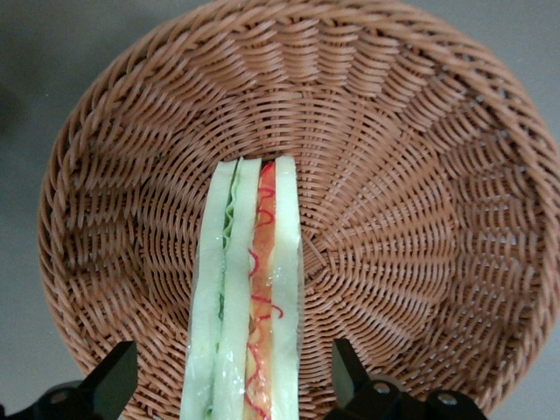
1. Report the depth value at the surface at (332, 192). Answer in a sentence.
The surface at (332, 192) sits about 21.7 centimetres away.
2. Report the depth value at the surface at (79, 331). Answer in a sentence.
The surface at (79, 331) sits about 20.5 centimetres away.
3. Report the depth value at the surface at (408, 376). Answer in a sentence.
The surface at (408, 376) sits about 23.7 centimetres away.
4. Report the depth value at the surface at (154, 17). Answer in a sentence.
The surface at (154, 17) sits about 20.6 centimetres away.
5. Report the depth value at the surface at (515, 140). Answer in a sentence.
The surface at (515, 140) sits about 16.3 centimetres away.
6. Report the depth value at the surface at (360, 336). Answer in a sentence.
The surface at (360, 336) sits about 24.4 centimetres away.
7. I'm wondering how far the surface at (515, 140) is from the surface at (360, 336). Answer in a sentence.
It's about 15.8 centimetres.
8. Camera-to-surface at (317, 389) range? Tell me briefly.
Around 25.2 centimetres.
